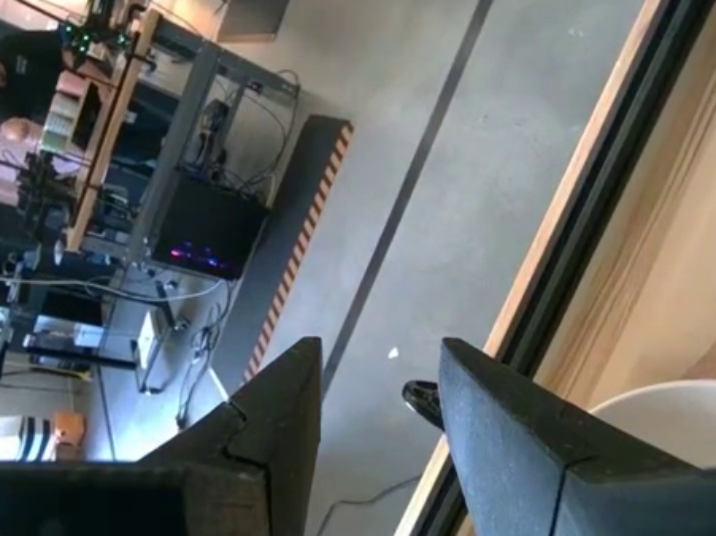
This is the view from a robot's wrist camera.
Hey, which is nearer the camera, the spot at (675, 153) or the spot at (15, 105)?
the spot at (675, 153)
What distance is the spot at (45, 130) from the camera at?
7.9 ft
Determine the distance from the spot at (675, 153) to the spot at (45, 130).
9.0 ft
I'm trying to figure out if the spot at (316, 229) or the spot at (431, 34) is closer to the camera. Which?
the spot at (431, 34)
I need to know: is the spot at (604, 368) over 2.1 ft from the camera?
no
Tell me how far it is between the spot at (431, 34) and the spot at (15, 105).
6.7 ft
Depth to the spot at (356, 297), please.
6.6 ft
What's the spatial distance between the spot at (604, 368) and the spot at (356, 297)?
5.6 ft
